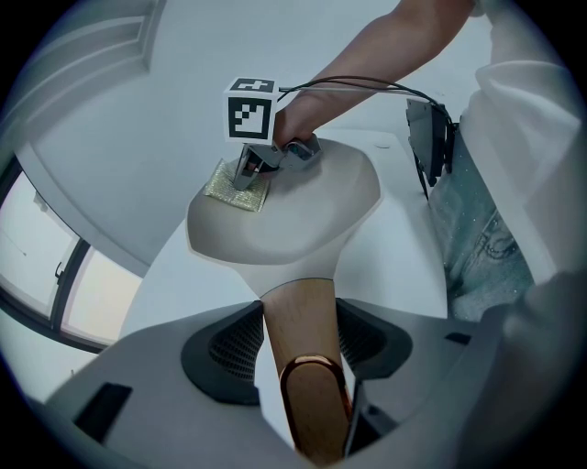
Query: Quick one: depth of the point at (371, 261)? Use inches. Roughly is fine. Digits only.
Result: 7
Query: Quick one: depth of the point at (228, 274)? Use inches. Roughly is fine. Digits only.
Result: 9
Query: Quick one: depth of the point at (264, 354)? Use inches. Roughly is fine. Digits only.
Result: 6
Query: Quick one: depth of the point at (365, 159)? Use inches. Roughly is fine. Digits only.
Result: 8
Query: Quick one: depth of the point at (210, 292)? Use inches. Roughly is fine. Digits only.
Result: 8
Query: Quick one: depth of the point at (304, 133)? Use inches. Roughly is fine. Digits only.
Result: 8
